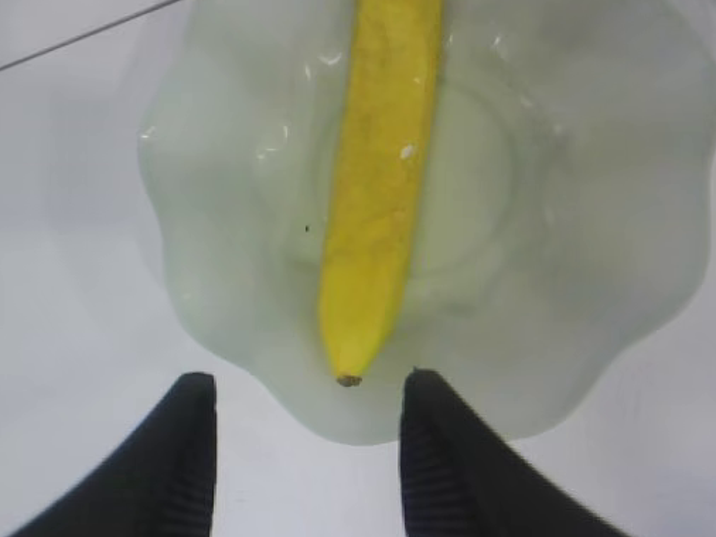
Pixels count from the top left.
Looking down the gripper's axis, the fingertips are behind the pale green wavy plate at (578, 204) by 0.18 meters.
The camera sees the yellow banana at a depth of 0.28 meters.
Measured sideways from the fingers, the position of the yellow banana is 0.03 meters to the right.
